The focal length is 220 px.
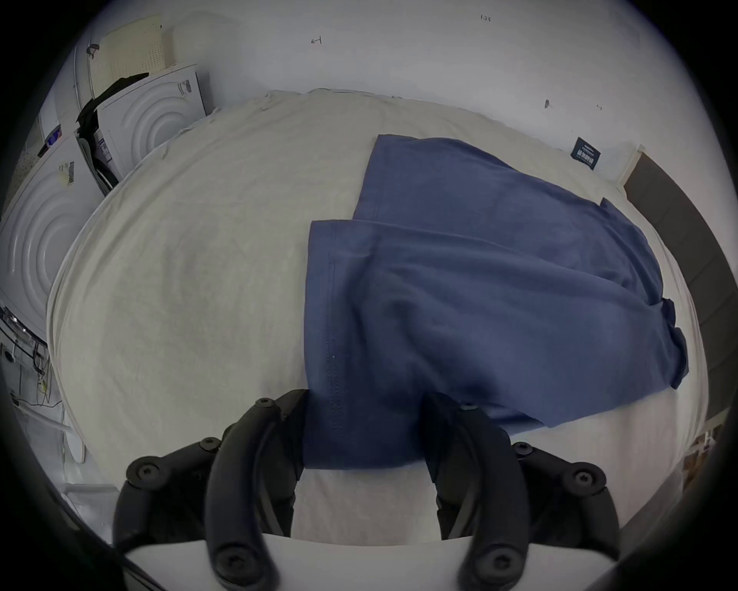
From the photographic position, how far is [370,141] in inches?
10.07

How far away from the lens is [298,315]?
132 millimetres

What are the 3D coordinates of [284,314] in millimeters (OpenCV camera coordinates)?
(-53, 11, 129)

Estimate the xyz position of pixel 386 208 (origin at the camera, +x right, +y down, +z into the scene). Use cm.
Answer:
(1.6, -8.0, 18.9)

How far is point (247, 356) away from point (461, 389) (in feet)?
0.461

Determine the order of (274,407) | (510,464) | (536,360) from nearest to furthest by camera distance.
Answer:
(510,464)
(274,407)
(536,360)

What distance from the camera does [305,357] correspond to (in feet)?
0.394

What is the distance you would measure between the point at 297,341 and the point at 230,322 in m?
0.049

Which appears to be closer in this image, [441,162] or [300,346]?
[300,346]

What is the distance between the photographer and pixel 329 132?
278mm

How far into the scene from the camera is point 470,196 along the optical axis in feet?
0.728

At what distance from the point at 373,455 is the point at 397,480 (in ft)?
0.091

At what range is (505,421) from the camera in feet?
0.414

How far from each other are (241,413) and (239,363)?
0.030 m

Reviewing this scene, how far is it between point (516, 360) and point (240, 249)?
0.235 m

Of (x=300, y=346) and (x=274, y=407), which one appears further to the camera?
(x=300, y=346)

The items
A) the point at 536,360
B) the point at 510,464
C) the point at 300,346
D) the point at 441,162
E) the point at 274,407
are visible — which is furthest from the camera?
the point at 441,162

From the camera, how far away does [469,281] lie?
0.170 meters

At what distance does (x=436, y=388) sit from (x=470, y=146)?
1.013ft

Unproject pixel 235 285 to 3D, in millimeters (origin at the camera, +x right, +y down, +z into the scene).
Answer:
(-95, -8, 138)

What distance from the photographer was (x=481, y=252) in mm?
179

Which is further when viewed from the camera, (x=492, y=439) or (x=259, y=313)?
(x=259, y=313)

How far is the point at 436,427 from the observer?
3.95 inches
